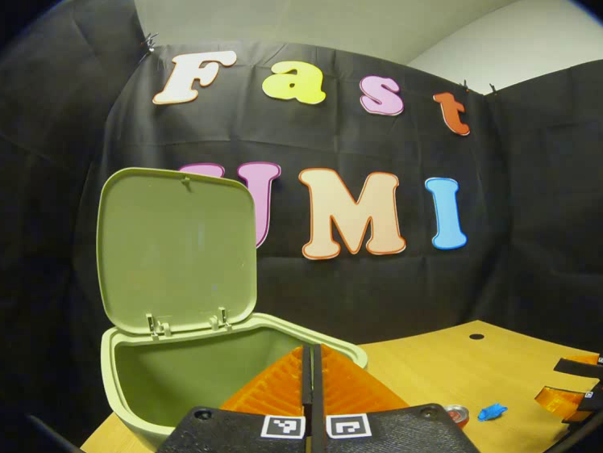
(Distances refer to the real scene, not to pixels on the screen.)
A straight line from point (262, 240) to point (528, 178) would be 105.5 cm long.
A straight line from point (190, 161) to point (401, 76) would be 93.4 cm long.
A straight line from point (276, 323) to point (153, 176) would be 22.1 cm long.
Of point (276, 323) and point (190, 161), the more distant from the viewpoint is point (190, 161).
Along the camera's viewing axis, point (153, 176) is 21.4 cm out.
